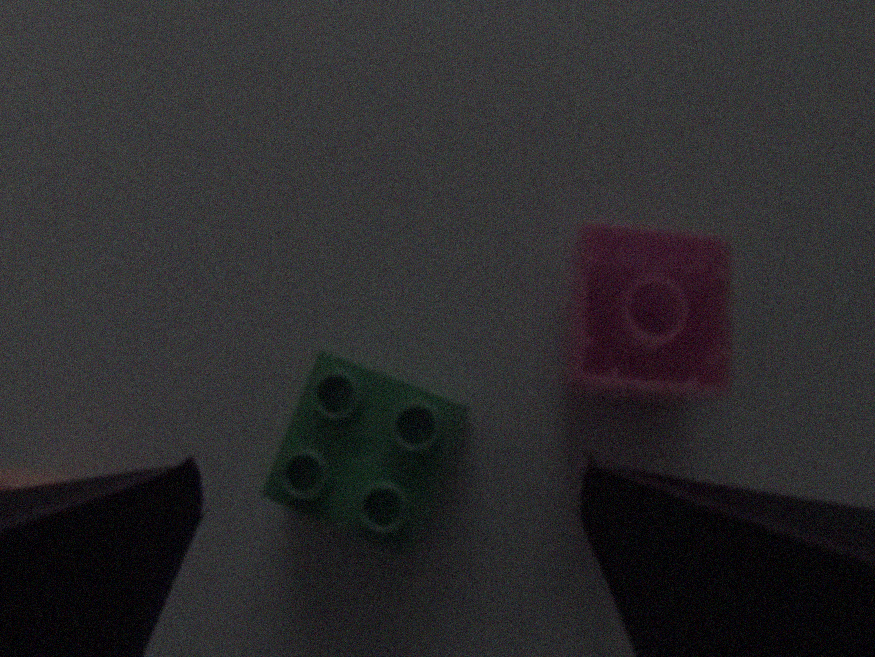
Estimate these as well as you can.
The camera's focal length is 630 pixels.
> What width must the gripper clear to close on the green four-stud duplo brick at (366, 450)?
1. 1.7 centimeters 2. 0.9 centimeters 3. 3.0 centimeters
3. 3.0 centimeters
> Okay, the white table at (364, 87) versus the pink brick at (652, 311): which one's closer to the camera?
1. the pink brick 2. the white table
1. the pink brick
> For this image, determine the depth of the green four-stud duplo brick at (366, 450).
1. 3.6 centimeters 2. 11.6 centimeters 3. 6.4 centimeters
2. 11.6 centimeters
